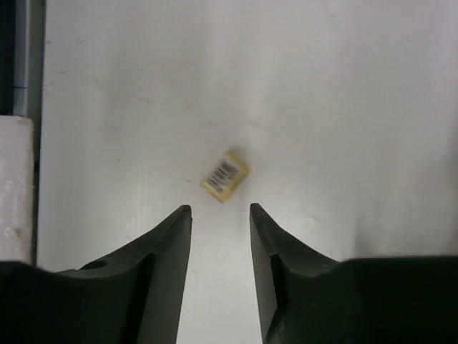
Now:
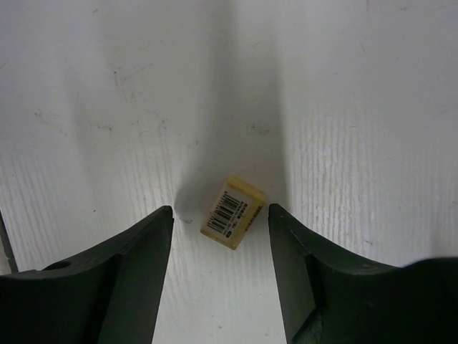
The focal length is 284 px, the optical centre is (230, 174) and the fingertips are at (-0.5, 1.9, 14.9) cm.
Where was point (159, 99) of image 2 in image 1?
[190, 88]
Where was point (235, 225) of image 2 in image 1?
[226, 184]
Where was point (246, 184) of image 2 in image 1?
[238, 160]
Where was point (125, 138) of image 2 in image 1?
[158, 110]
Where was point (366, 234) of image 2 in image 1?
[314, 212]
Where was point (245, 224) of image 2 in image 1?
[233, 185]
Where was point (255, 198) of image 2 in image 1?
[243, 169]
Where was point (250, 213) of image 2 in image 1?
[238, 177]
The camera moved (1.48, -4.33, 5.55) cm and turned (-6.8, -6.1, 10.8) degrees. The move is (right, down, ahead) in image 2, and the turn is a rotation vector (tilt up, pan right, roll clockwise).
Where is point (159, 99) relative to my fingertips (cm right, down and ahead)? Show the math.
In image 1: (190, 88)
Lens distortion: small
Without the rotation = (190, 88) rotated by (6.8, 6.1, -10.8) degrees = (200, 58)
Shift in x = 200 - 159 = 41 px
Pixels from centre = 200 - 230 = -30 px
Depth = (focal length * move right - pixels from centre * move ahead) / shift = (284 * 1.48 - (-30) * 5.55) / 41 = (420.32 - (-166.5)) / 41 = 586.82 / 41 = 14.3 cm
Right of the camera = (x - centre x) * depth / focal length = (159 - 230) * 14.3 / 284 = -3.6 cm
Down from the camera = (y - centre y) * depth / focal length = (99 - 174) * 14.3 / 284 = -3.8 cm
From the fingertips = (right, down, depth) - fingertips = (-3.6, -3.8, 14.3) - (-0.5, 1.9, 14.9) = (-3.1, -5.7, -0.6) cm
Between the fingers? no
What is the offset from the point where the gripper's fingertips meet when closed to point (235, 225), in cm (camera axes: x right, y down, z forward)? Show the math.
In image 1: (226, 184)
Lens distortion: small
Without the rotation = (226, 184) rotated by (6.8, 6.1, -10.8) degrees = (255, 148)
Shift in y = 148 - 225 = -77 px
Pixels from centre = 148 - 174 = -26 px
Depth = (focal length * move down - pixels from centre * move ahead) / shift = (284 * (-4.33) - (-26) * 5.55) / (-77) = (-1229.72 - (-144.3)) / (-77) = -1085.42 / (-77) = 14.1 cm
Right of the camera = (x - centre x) * depth / focal length = (235 - 230) * 14.1 / 284 = 0.2 cm
Down from the camera = (y - centre y) * depth / focal length = (225 - 174) * 14.1 / 284 = 2.5 cm
From the fingertips = (right, down, depth) - fingertips = (0.2, 2.5, 14.1) - (-0.5, 1.9, 14.9) = (0.7, 0.6, -0.8) cm
Between the fingers? yes
